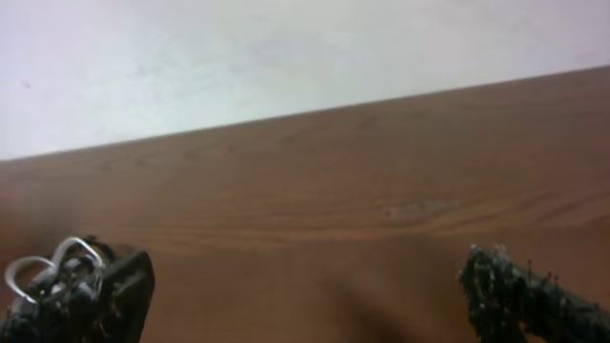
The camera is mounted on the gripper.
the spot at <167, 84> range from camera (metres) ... 0.616
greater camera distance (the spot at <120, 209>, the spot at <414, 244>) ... spot at <120, 209>
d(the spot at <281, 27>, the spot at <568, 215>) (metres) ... 0.476
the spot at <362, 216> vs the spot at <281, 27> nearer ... spot at <362, 216>
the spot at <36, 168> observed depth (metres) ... 0.708
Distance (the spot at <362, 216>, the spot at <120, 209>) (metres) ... 0.377
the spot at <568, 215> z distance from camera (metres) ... 0.291
